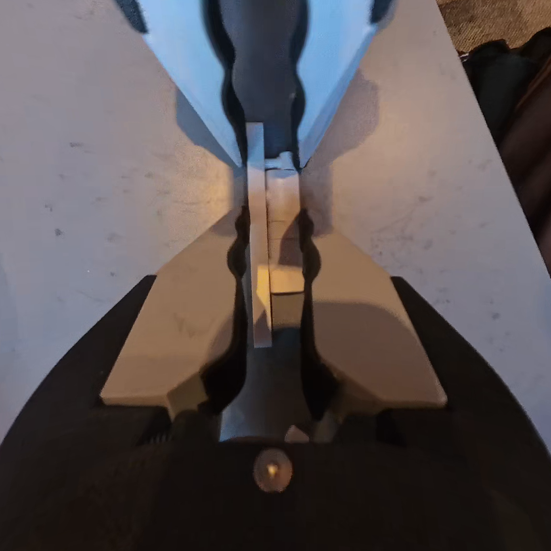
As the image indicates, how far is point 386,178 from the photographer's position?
0.153 meters

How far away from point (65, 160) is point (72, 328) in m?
0.079

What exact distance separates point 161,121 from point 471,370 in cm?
15.7

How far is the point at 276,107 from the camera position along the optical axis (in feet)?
0.495

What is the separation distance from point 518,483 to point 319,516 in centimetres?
3.3

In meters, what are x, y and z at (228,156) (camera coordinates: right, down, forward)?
(-0.023, -0.059, 0.152)

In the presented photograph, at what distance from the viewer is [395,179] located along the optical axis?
15.3 cm

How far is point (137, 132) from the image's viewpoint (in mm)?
151

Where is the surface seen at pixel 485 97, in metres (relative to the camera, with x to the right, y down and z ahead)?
(0.154, -0.132, 0.225)

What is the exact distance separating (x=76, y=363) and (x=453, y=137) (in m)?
0.175

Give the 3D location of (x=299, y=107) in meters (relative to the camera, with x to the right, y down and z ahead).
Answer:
(0.009, -0.065, 0.118)

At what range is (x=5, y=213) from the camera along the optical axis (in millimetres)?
152

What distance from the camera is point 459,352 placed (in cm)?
7.5

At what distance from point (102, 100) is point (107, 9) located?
47 mm

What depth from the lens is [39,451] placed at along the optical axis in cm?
5.9

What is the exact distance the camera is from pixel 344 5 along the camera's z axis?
0.085m

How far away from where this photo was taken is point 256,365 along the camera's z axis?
6.10 inches
